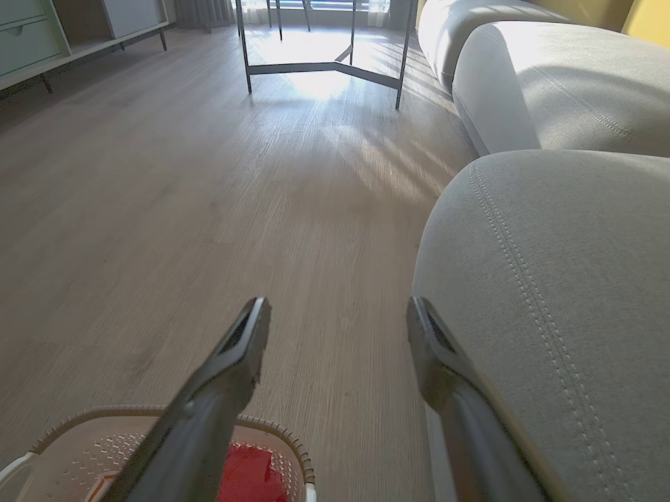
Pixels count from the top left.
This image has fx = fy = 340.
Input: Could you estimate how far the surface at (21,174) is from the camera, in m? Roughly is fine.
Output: Around 1.1 m.
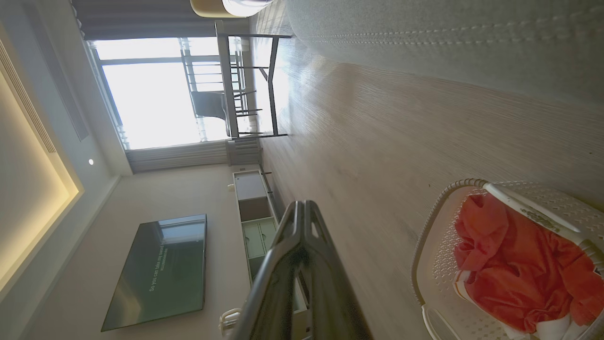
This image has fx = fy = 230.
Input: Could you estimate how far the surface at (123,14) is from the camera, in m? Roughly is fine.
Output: Around 2.8 m.
